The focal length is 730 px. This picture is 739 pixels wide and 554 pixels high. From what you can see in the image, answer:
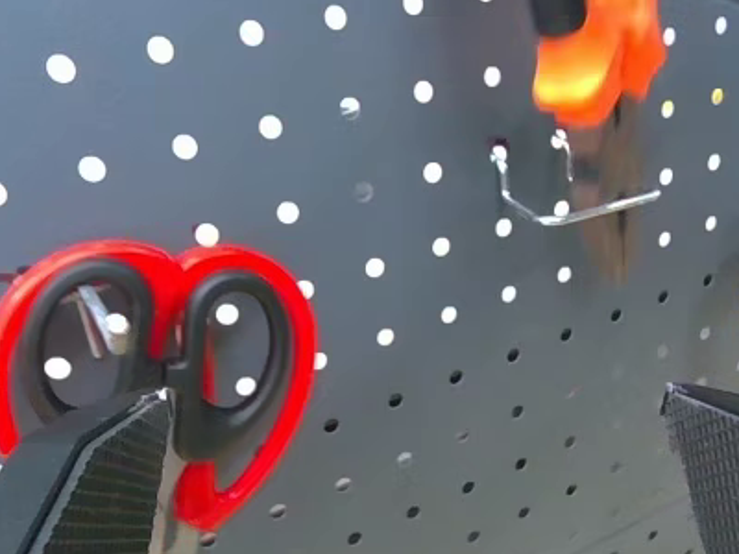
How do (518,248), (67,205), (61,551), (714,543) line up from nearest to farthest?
(61,551), (714,543), (67,205), (518,248)

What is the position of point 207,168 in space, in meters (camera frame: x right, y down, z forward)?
(-0.042, -0.028, 0.193)

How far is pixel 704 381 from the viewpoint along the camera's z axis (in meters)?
0.303

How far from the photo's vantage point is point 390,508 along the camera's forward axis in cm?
25.3

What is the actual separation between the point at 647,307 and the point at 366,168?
0.130 m

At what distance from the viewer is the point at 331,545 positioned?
247 millimetres

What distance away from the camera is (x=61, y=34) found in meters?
0.171

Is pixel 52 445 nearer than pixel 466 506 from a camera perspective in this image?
Yes

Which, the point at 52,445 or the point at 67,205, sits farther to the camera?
the point at 67,205

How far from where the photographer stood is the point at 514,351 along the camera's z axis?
257 millimetres

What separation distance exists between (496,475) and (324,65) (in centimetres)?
16.1

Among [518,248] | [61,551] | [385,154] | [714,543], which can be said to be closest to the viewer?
[61,551]

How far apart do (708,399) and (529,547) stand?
219 millimetres

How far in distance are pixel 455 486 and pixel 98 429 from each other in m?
0.201

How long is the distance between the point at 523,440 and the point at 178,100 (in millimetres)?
172

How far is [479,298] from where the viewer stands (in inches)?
9.53

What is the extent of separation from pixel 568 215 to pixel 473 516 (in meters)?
0.119

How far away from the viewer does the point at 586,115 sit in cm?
19.5

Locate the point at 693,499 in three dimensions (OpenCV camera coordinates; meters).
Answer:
(0.045, 0.031, 0.098)

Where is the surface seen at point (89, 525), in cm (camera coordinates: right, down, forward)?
(-2.9, 2.5, 7.2)

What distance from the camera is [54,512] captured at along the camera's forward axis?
6.6 centimetres

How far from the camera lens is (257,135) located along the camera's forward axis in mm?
197

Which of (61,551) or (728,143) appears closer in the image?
(61,551)
